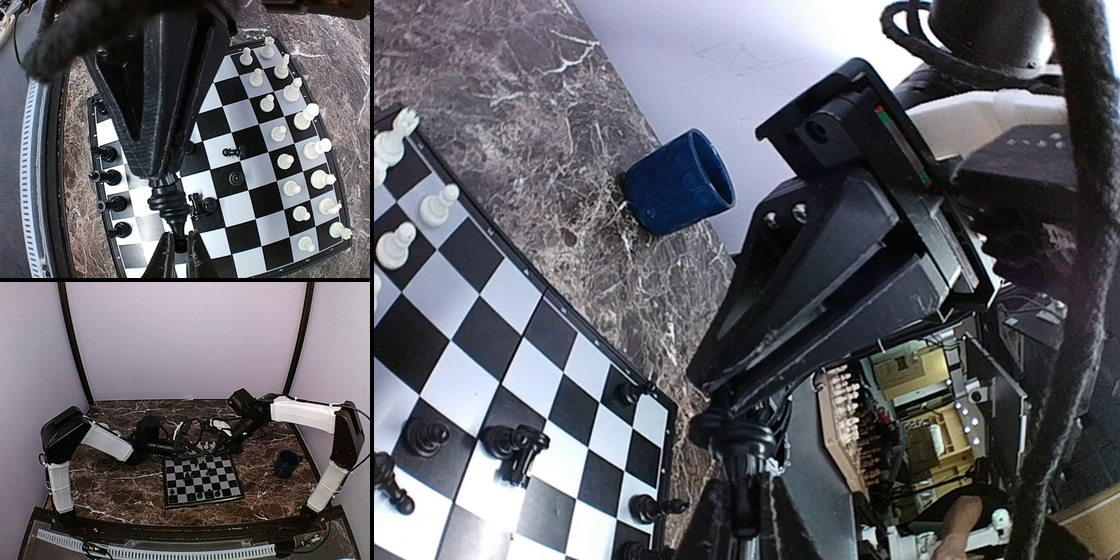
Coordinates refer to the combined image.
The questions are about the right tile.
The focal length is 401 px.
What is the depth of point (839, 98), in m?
0.11
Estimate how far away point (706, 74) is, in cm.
52.3
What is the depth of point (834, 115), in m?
0.10
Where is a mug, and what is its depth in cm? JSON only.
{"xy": [680, 180], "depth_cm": 35.9}
